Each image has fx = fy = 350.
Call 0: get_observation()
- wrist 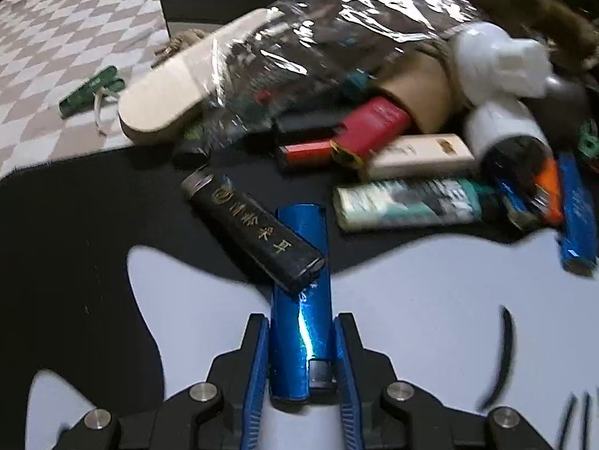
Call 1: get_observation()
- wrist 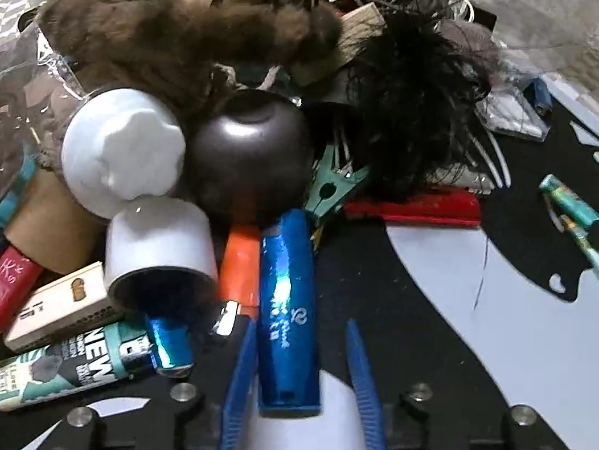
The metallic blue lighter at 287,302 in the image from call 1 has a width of two centimetres.
